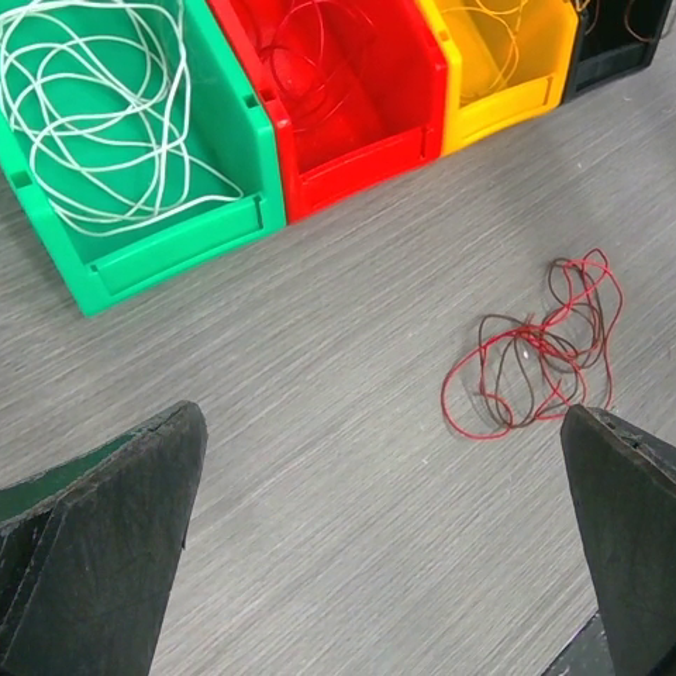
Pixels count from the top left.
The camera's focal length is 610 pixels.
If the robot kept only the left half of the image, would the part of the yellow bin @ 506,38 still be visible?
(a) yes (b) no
b
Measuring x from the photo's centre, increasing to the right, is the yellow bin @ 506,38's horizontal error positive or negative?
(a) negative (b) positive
b
